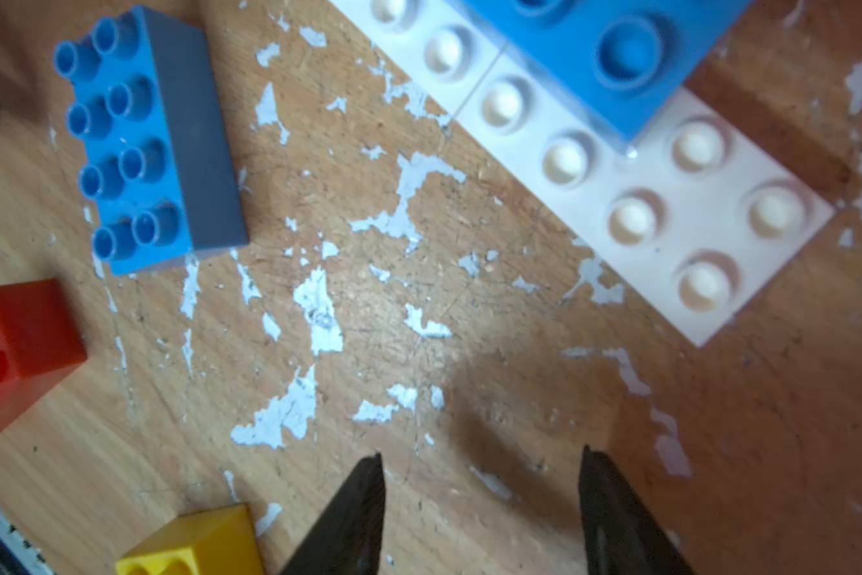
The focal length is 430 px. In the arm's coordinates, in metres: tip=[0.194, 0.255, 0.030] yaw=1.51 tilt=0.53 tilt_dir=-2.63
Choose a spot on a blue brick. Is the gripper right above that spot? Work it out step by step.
Blue brick: pixel (145, 119)
Going straight down, the gripper lands at: (508, 439)
Gap right in the picture ≈ -0.098 m
Gap up in the picture ≈ 0.078 m
Picture right, in the arm's axes = (cos(yaw), sin(yaw)) = (cos(1.51), sin(1.51)) = (0.061, 0.998)
Picture up, in the arm's axes = (-sin(yaw), cos(yaw)) = (-0.998, 0.061)
Move = gap right × picture right + gap up × picture up = -0.098 × (0.061, 0.998) + 0.078 × (-0.998, 0.061) = (-0.084, -0.093) m
New position = tip + move = (0.194, 0.255) + (-0.084, -0.093) = (0.110, 0.162) m
Length of the move = √((-0.084)² + (-0.093)²) = 0.125 m
Lined up (within 0.02 m)? 0.125 ≥ 0.02, so no
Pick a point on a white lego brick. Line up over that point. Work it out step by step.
White lego brick: pixel (694, 216)
Going straight down, the gripper lands at: (508, 439)
Gap right in the picture ≈ 0.041 m
Gap up in the picture ≈ 0.054 m
Picture right, in the arm's axes = (cos(yaw), sin(yaw)) = (cos(1.51), sin(1.51)) = (0.061, 0.998)
Picture up, in the arm's axes = (-sin(yaw), cos(yaw)) = (-0.998, 0.061)
Move = gap right × picture right + gap up × picture up = 0.041 × (0.061, 0.998) + 0.054 × (-0.998, 0.061) = (-0.051, 0.044) m
New position = tip + move = (0.194, 0.255) + (-0.051, 0.044) = (0.143, 0.299) m
Length of the move = √((-0.051)² + 0.044²) = 0.067 m
Lined up before the move (within 0.02 m)? 0.067 ≥ 0.02, so no
